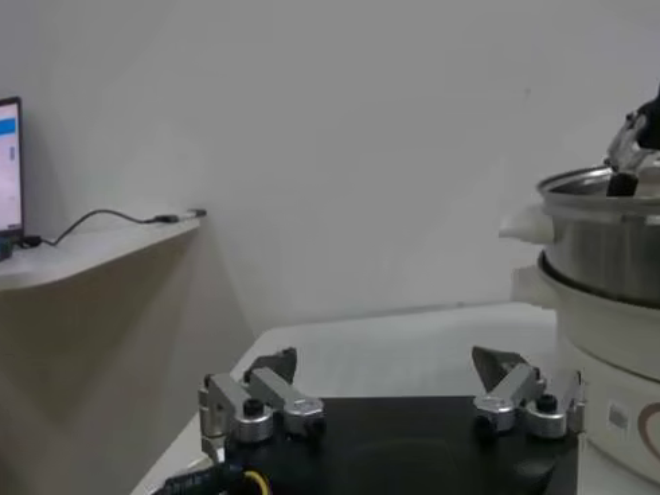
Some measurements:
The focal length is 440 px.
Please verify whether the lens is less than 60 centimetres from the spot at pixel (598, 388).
yes

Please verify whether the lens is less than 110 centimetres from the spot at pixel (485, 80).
yes

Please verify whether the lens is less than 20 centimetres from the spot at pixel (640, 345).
no

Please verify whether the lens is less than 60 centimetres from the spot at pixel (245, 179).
no

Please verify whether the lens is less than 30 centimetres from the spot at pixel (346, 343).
no

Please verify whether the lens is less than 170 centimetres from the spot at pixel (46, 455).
yes

